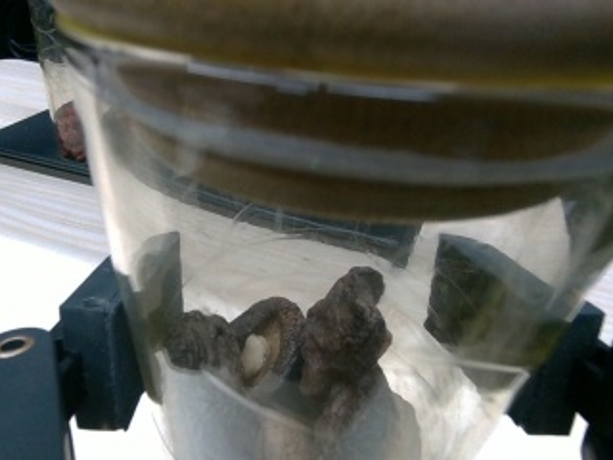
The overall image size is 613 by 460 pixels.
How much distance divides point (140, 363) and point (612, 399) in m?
0.08

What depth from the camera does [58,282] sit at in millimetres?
242

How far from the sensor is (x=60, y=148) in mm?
334

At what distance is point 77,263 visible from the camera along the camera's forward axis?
10.13 inches

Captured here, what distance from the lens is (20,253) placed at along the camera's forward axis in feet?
0.84

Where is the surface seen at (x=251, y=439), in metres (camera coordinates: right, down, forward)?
(-0.009, 0.034, 0.067)

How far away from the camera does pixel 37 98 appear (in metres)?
0.48

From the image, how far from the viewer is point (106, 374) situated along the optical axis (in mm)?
68

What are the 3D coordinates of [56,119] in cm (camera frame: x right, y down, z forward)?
(-20.4, -9.0, 32.0)

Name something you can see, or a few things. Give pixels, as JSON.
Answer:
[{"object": "jar", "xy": [341, 288]}]

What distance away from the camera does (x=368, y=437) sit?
0.213ft

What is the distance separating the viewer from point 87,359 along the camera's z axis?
68 mm

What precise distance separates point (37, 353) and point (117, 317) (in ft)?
0.04
